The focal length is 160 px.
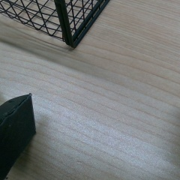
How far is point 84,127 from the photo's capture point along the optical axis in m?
0.098

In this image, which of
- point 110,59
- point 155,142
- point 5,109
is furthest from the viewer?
point 110,59

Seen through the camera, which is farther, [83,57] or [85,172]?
[83,57]

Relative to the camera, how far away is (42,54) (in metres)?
0.124

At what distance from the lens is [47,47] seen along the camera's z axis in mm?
127

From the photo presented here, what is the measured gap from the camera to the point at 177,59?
0.382ft

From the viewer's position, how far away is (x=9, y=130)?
0.066 m

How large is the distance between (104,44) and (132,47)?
2.1 cm

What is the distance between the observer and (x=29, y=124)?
0.081 metres

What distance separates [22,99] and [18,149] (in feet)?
0.073

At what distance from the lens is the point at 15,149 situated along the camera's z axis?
7.1 centimetres

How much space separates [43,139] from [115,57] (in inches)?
2.90

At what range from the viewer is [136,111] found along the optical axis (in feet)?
0.330

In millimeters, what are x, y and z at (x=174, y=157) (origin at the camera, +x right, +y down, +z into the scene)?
(47, 37, 88)

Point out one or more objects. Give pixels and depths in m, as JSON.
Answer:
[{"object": "worktop", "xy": [120, 97], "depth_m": 0.105}, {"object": "basket", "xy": [67, 22], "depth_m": 0.101}]

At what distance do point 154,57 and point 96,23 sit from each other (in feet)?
0.183

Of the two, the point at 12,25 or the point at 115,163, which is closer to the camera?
the point at 115,163

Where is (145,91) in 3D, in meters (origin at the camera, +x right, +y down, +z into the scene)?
(0.037, 0.001, 0.106)
